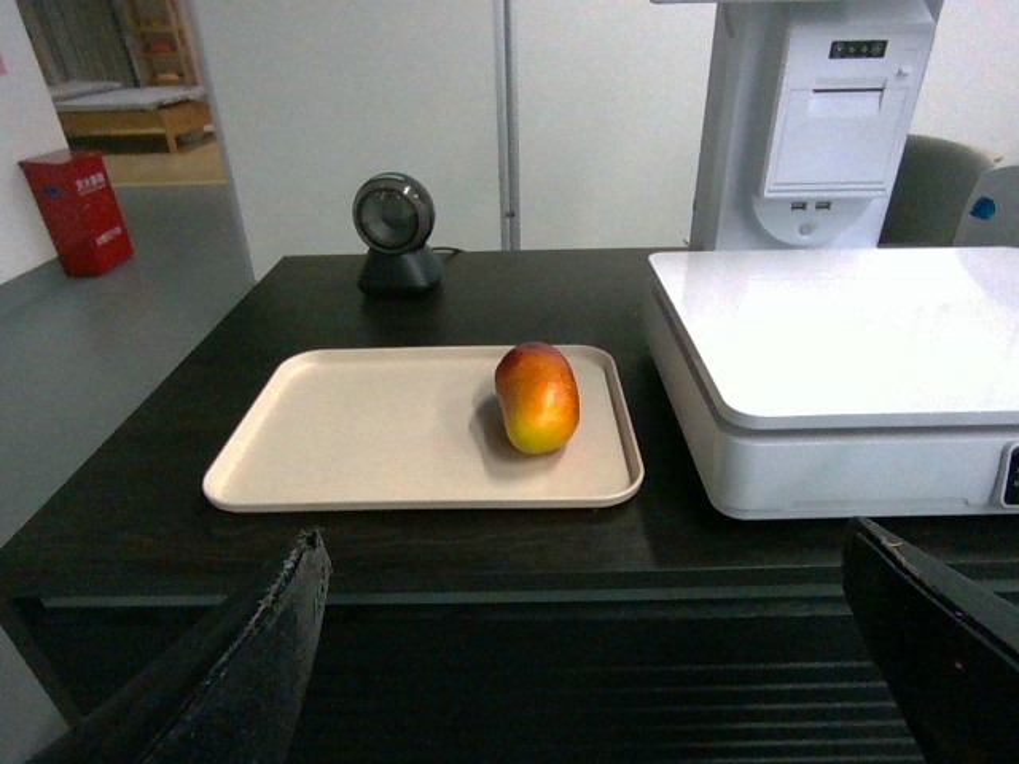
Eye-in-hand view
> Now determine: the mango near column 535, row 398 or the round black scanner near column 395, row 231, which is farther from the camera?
The round black scanner is the more distant one.
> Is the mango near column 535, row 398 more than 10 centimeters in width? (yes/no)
No
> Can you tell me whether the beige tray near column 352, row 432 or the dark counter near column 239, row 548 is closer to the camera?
The dark counter is closer to the camera.
